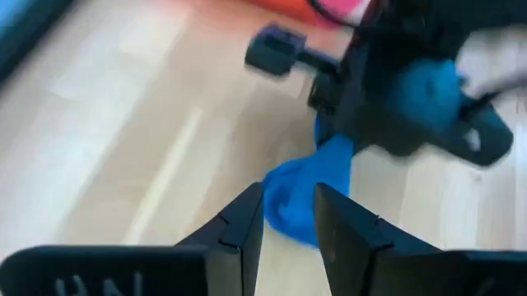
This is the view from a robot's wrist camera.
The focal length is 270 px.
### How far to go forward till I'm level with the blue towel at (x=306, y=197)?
roughly 91 mm

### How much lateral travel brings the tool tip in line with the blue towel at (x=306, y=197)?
22 mm to the right

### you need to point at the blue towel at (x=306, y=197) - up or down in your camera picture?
down

